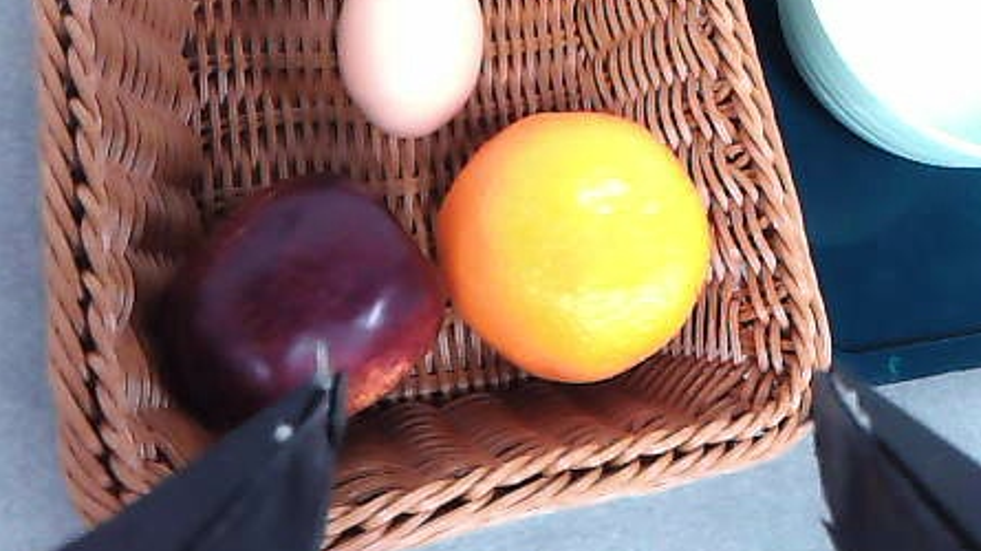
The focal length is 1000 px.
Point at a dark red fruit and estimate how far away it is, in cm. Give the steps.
Pixel: (311, 265)
Edges: (198, 413), (393, 218)
Size in the image = sqrt((393 - 198)^2 + (413 - 218)^2) = 276 px
Physical size ≈ 6.5 cm
Distance = focal length * physical size / size in the image = 1000 * 6.5 / 276 = 23.6 cm
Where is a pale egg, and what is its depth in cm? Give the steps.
Pixel: (411, 34)
Edges: (338, 39), (481, 39)
Size in the image = 481 - 338 = 143 px
Physical size ≈ 4.2 cm
Distance = focal length * physical size / size in the image = 1000 * 4.2 / 143 = 29.4 cm
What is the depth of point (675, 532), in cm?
32.2
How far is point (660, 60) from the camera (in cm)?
32.8
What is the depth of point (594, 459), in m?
0.253
